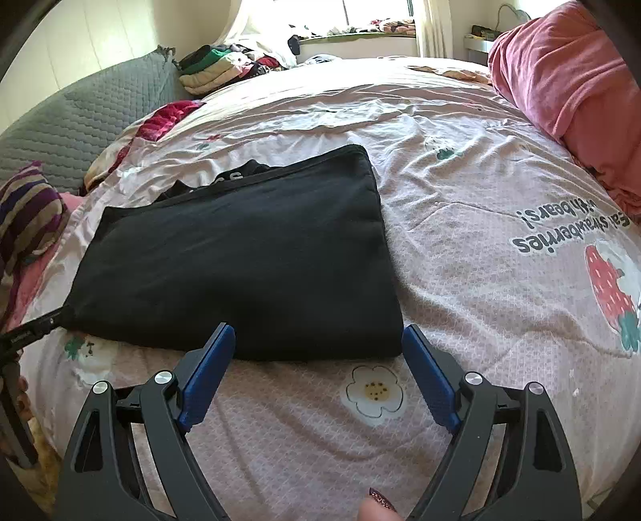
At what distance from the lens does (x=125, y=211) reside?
29.9cm

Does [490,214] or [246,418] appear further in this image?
[490,214]

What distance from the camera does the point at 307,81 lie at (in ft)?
2.48

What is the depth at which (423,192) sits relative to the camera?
0.21m

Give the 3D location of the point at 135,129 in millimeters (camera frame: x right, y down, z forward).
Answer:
(-781, -571, 714)

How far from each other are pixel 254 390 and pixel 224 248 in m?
0.11

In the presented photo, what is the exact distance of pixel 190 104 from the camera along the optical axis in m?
0.92

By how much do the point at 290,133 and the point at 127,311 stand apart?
1.186 feet

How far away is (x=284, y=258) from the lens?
0.552 ft

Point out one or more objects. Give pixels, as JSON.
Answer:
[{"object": "pink blanket", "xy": [569, 80]}]

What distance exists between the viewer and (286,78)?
0.95m

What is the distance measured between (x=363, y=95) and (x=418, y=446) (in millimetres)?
595

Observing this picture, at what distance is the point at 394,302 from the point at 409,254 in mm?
51

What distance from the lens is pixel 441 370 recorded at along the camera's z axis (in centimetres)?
7.6

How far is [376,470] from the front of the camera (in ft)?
0.28

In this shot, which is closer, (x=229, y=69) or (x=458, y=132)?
(x=458, y=132)

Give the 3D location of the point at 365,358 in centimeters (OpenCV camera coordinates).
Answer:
(2.6, 5.1, 12.5)

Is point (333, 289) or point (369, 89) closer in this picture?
point (333, 289)
